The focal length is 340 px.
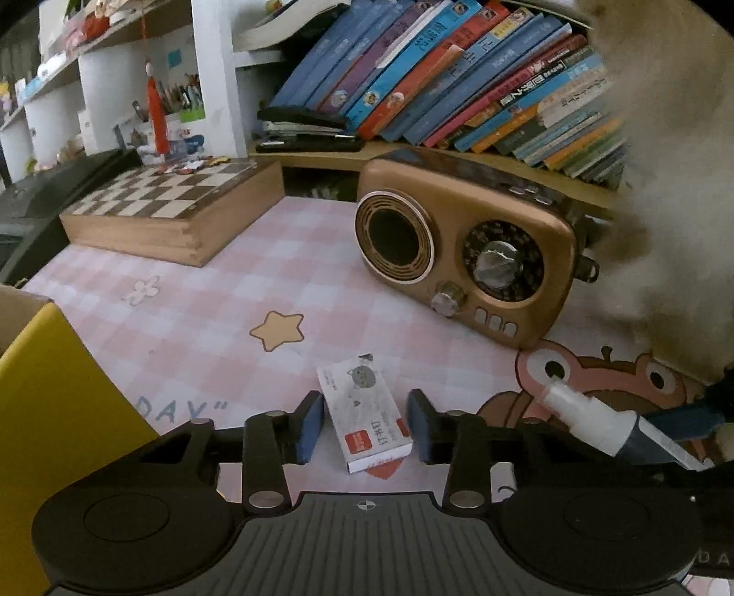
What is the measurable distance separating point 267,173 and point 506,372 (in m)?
0.282

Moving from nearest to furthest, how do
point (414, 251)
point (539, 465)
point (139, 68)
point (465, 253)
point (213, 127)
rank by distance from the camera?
point (539, 465), point (465, 253), point (414, 251), point (213, 127), point (139, 68)

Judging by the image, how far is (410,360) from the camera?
0.188m

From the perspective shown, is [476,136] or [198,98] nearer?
[476,136]

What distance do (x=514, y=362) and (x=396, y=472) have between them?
3.69 inches

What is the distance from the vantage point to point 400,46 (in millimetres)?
281

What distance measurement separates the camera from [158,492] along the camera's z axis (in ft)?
0.179

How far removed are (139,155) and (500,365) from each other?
59.3cm

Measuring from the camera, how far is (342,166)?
0.338 meters

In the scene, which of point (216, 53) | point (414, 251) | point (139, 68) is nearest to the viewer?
point (414, 251)

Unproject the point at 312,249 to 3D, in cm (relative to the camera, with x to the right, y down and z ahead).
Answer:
(-4.5, -5.4, 27.0)

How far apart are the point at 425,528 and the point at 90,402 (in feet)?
0.260

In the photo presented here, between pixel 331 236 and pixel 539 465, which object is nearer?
pixel 539 465

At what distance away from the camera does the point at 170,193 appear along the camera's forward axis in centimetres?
27.3

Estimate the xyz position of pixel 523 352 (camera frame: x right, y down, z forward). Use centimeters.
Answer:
(9.2, 2.2, 18.9)

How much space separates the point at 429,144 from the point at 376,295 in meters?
0.228

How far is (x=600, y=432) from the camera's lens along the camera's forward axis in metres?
0.123

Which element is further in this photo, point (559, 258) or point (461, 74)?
point (461, 74)

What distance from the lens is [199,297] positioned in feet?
0.759

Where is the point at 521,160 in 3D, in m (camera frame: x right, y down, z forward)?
(0.176, -0.179, 0.336)

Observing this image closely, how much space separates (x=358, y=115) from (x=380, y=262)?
0.241 meters

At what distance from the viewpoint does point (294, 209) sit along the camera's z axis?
0.327m

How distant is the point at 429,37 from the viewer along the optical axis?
0.267 meters
